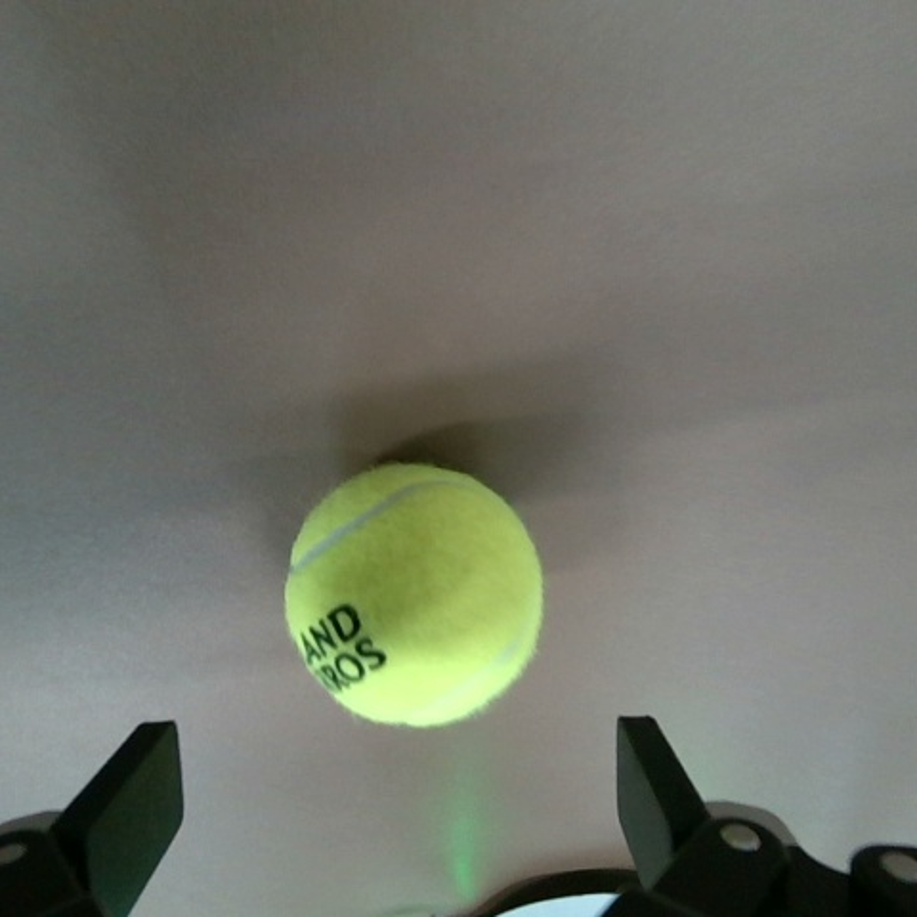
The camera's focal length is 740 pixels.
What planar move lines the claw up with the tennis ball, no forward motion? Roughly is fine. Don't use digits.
Right by zero centimetres; up by three centimetres
